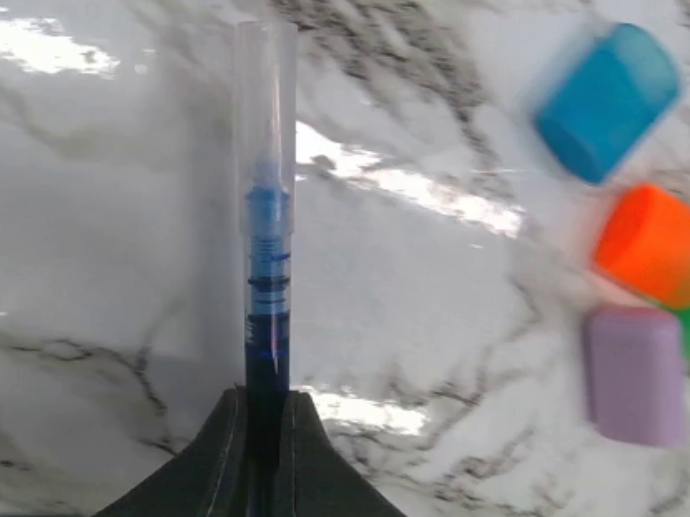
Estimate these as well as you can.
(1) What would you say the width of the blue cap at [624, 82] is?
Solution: 2.4 cm
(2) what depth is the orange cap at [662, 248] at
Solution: 17.5 cm
